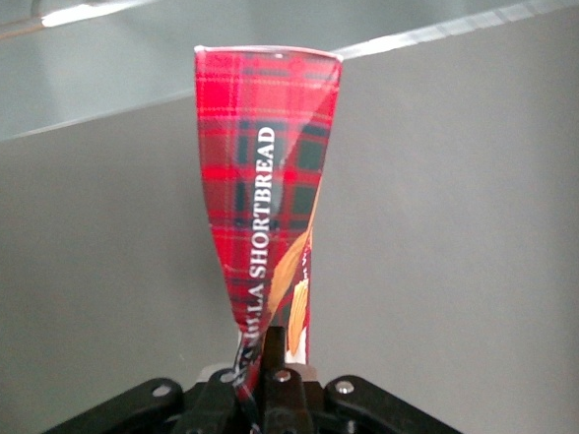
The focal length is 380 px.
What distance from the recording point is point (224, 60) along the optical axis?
9.8cm

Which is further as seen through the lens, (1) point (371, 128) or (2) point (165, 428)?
(1) point (371, 128)

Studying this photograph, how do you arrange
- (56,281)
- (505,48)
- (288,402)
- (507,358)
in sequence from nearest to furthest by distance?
(288,402)
(505,48)
(507,358)
(56,281)

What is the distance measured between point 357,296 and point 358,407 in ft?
1.599

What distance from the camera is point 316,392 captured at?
115 mm

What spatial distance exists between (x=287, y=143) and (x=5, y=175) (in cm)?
67.2

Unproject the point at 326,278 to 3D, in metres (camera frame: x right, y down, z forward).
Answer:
(0.056, 0.092, 0.574)

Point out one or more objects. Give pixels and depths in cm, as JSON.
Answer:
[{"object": "red cookie box", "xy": [268, 177], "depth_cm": 10.1}]

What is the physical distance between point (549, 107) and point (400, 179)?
0.227 meters

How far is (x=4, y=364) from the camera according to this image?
2.054ft

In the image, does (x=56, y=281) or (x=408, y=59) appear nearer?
(x=408, y=59)

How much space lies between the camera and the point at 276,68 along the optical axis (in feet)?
0.321

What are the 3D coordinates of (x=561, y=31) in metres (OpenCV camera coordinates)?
(0.372, -0.253, 0.524)

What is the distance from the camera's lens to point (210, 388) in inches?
4.40

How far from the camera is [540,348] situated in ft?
1.841

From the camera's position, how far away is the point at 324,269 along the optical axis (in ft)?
1.882

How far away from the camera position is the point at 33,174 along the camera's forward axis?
59.5 centimetres

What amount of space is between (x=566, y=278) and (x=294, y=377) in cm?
59.2
